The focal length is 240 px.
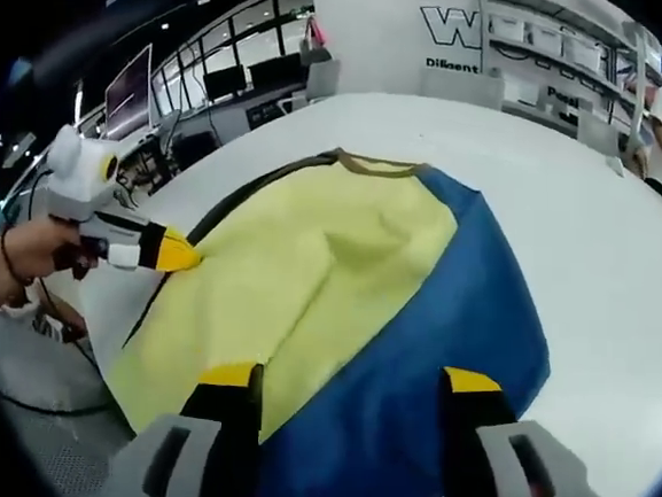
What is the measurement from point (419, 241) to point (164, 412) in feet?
0.813

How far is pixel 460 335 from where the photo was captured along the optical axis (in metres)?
0.135

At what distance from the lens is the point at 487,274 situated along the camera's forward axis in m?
0.162

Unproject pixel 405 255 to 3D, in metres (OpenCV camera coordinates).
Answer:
(0.059, 0.005, 0.187)

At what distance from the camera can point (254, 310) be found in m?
0.172

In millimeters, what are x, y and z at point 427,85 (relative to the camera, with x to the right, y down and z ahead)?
(491, -870, 993)

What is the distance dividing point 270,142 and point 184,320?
1.446ft

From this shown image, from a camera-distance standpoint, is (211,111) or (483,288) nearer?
(483,288)

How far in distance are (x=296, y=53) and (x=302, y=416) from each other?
355.2cm

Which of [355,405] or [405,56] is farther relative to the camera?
[405,56]

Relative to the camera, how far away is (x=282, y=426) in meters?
0.109

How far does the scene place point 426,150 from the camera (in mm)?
360

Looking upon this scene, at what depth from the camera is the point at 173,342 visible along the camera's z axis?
15.8 centimetres

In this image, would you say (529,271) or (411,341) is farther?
(529,271)

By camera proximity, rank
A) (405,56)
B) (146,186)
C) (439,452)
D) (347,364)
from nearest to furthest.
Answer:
(439,452), (347,364), (405,56), (146,186)

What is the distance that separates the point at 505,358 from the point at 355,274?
0.422ft

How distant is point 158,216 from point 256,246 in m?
0.261

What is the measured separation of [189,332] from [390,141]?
41.8 cm

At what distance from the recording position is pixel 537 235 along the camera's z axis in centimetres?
19.1

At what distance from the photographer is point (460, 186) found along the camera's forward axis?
0.850 ft

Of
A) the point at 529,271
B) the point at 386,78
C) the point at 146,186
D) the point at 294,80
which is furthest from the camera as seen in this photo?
the point at 146,186

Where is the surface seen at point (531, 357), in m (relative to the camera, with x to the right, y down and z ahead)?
(0.135, 0.073, 0.109)

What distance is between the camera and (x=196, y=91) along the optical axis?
11.273 ft
